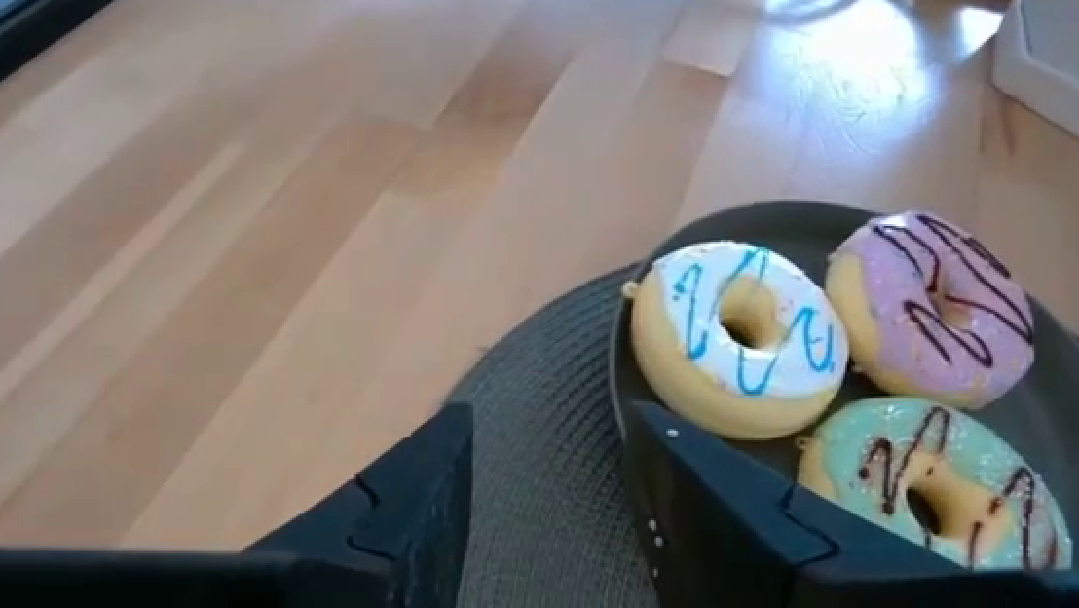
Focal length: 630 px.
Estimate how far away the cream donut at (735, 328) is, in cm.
24.2
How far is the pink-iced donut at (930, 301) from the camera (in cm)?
22.9
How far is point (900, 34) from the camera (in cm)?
41.4
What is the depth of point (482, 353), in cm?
27.1
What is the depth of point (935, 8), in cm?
43.2
